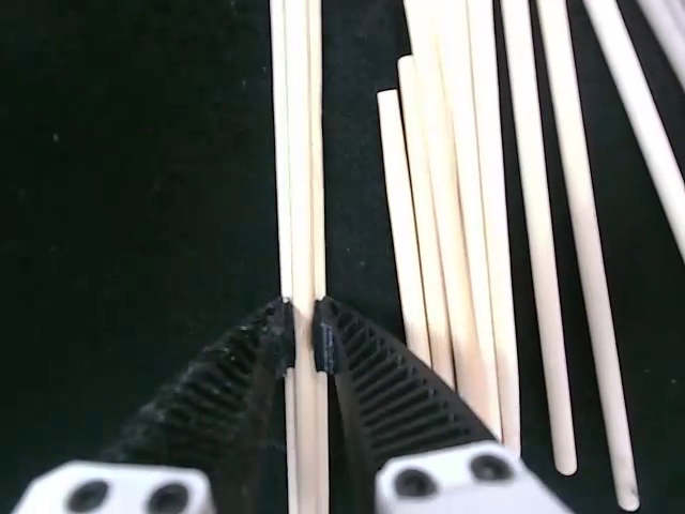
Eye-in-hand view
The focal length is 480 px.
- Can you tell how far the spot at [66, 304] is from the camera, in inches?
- Roughly 4.9 in.
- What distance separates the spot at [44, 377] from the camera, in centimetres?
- It's about 12.8 cm away.
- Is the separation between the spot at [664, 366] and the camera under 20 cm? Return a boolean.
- True
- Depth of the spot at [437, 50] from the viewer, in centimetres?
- I'd say 11.5 cm.
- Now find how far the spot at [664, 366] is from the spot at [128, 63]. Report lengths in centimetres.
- Looks like 15.8 cm.
